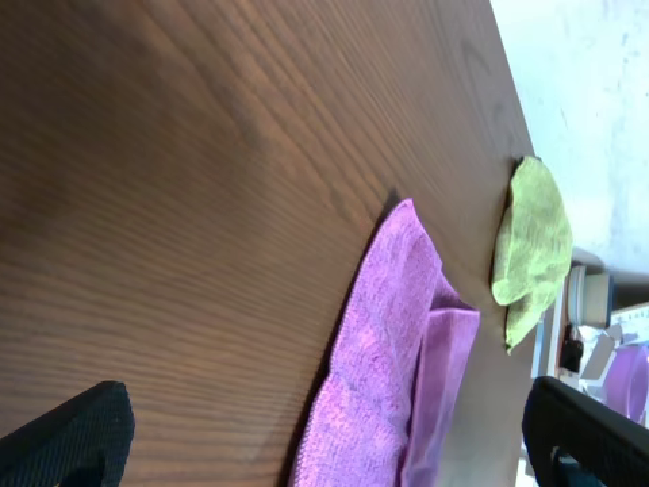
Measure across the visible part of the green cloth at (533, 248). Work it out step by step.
Physical span: about 27.2 cm
Opposite edges: (524, 336), (542, 164)
Apparent span = sqrt((542 - 524)^2 + (336 - 164)^2) = 173 px
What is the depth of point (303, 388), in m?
0.261
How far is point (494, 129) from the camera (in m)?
0.557
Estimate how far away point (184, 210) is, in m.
0.183
